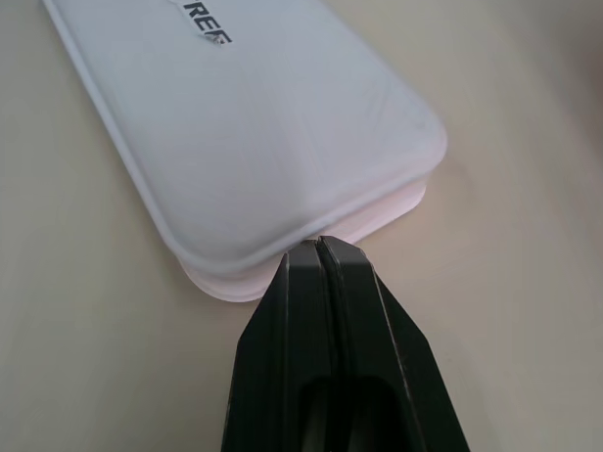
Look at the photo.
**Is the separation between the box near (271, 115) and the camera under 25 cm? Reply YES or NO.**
YES

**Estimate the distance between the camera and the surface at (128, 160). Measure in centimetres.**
10.6 cm

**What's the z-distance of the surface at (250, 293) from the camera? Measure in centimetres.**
10.9 cm

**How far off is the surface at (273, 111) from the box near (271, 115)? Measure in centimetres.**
0.2 cm

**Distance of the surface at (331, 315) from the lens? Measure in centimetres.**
6.5 cm

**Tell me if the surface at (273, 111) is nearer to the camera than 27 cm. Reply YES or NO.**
YES

